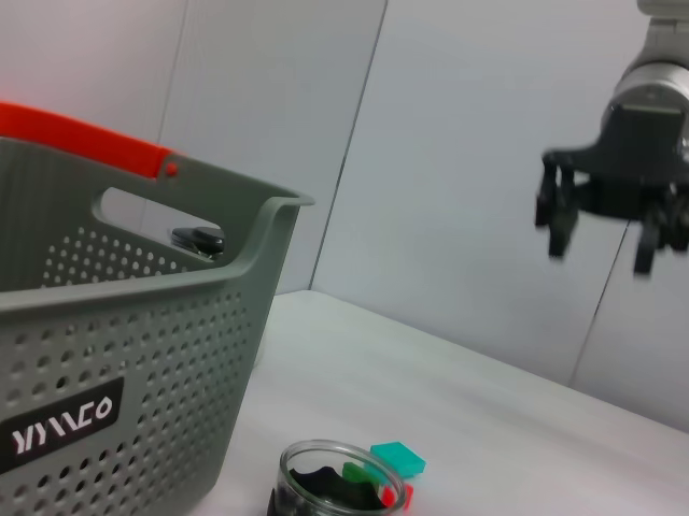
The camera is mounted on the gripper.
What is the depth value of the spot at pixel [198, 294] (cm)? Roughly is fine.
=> roughly 30cm
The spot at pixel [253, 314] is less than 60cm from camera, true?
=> yes
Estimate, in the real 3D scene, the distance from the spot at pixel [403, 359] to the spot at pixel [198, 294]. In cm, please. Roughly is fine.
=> roughly 51cm
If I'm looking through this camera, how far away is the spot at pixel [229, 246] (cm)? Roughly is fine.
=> roughly 43cm
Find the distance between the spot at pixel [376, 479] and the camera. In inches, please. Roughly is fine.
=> roughly 17in
